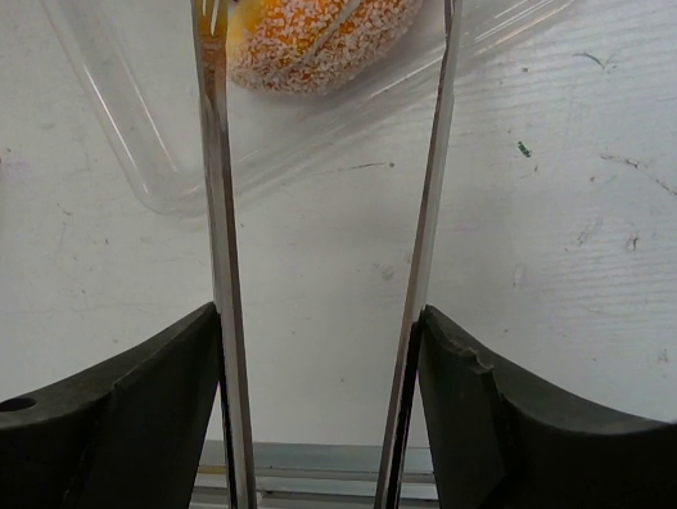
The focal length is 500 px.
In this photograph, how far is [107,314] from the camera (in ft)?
1.068

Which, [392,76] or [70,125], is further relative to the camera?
[70,125]

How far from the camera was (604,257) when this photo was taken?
228 millimetres

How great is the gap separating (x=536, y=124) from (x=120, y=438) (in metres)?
0.210

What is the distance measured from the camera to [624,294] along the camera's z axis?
22.8 cm

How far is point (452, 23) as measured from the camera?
0.227 meters

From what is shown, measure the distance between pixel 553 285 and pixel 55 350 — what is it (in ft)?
1.054

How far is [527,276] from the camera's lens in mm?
240

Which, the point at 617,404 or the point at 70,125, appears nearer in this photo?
the point at 617,404

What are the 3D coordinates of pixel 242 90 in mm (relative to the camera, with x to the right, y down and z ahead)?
(-50, -86, 265)

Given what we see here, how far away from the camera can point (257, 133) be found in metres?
0.268

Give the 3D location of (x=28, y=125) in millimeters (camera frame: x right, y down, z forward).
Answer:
(-194, -81, 314)

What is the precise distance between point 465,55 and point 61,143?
243mm

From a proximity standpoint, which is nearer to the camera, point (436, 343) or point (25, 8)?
point (436, 343)

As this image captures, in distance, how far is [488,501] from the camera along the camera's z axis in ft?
0.258

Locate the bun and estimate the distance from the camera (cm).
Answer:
(321, 17), 18.8 cm

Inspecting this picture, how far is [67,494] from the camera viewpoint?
0.065 meters

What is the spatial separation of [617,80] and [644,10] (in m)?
0.028
